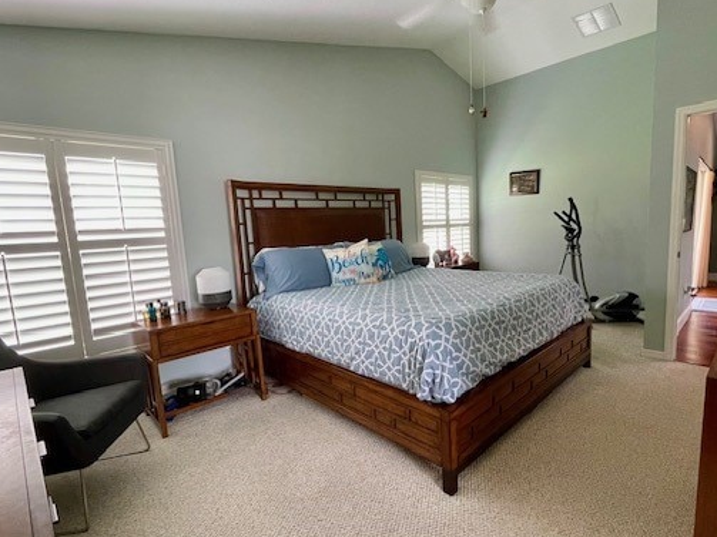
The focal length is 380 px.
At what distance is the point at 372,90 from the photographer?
4321 mm

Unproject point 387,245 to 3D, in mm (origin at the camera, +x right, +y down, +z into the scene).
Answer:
(315, -234, 3923)

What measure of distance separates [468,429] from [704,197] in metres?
6.26

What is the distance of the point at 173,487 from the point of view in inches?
82.2

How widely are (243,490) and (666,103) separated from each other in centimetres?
425

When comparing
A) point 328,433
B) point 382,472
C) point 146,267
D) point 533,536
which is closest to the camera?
point 533,536

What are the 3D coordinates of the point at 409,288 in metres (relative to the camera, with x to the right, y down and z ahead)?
(0.43, 0.16, 3.01)

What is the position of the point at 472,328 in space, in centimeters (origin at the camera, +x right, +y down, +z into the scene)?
(62, 32, 199)

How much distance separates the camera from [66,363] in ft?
7.58

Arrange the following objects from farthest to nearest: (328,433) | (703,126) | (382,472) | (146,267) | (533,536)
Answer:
1. (703,126)
2. (146,267)
3. (328,433)
4. (382,472)
5. (533,536)

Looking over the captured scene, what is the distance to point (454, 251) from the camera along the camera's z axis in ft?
16.9

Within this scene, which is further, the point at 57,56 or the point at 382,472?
the point at 57,56

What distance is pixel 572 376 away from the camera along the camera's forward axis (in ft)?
9.90

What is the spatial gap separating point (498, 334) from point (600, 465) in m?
0.88

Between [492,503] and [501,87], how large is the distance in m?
5.32

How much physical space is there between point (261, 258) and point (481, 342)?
2.06m

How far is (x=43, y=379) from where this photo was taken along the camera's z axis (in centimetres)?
225

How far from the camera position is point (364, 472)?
81.7 inches

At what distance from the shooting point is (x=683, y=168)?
9.86ft

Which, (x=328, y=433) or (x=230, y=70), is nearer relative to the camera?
(x=328, y=433)

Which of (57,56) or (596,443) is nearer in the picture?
(596,443)

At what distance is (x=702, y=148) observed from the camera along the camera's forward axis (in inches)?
180

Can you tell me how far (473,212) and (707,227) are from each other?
4.14 m
